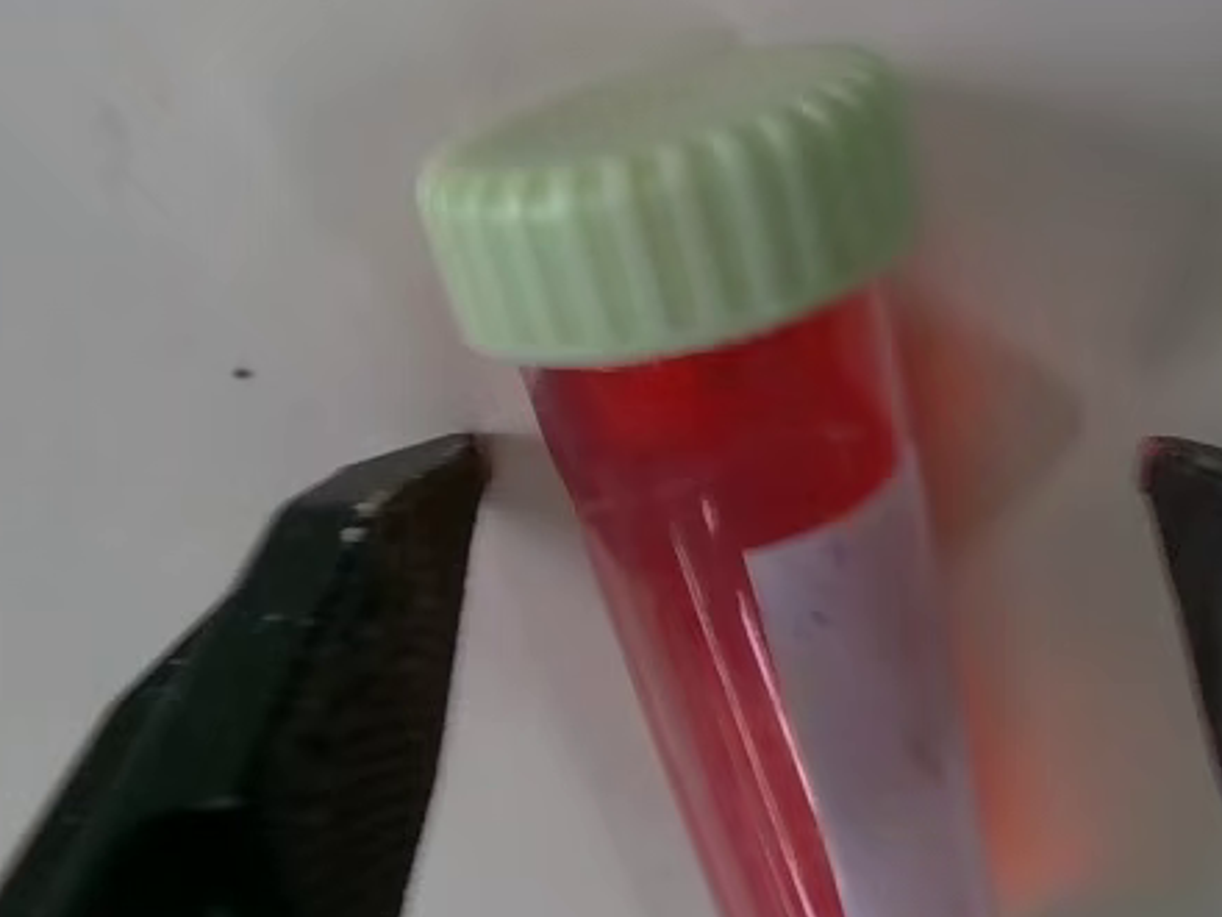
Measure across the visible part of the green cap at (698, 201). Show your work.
Real size ≈ 3.5 cm
Edges: (443, 283), (909, 135)
Size in the image = √((909 - 443)² + (283 - 135)²) = 489 px
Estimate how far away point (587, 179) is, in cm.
7.0
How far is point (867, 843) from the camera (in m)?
0.09
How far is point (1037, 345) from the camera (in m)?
0.10
